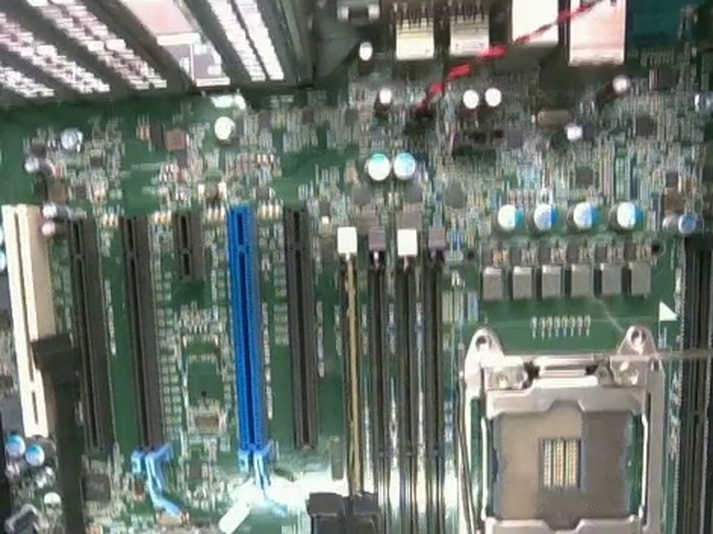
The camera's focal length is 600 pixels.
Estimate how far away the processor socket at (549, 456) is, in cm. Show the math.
True size ≈ 7.2 cm
Endpoints: (473, 456), (662, 456)
Size in pixels = 662 - 473 = 189 px
Depth = focal length * true size / size in pixels = 600 * 7.2 / 189 = 22.9 cm
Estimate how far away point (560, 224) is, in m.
0.218
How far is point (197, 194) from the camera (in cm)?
22.7
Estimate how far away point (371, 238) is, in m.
0.206
